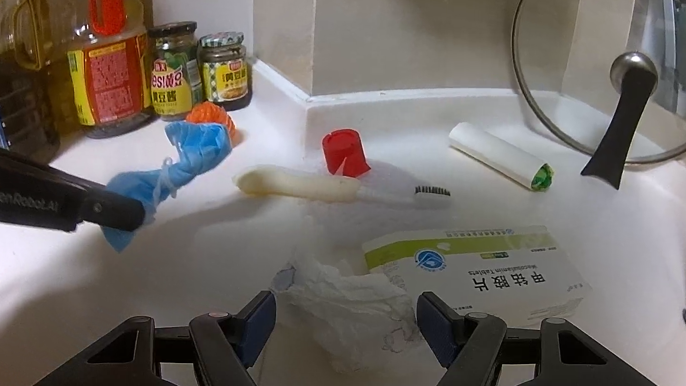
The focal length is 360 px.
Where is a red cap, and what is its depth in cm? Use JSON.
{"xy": [345, 152], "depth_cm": 28.5}
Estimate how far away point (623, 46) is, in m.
0.383
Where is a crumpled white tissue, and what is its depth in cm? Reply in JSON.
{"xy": [356, 303], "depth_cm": 15.2}
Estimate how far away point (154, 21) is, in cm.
38.1
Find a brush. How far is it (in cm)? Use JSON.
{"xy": [328, 186], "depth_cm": 27.8}
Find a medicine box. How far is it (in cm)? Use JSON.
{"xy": [480, 270], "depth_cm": 19.7}
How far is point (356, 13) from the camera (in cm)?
29.1
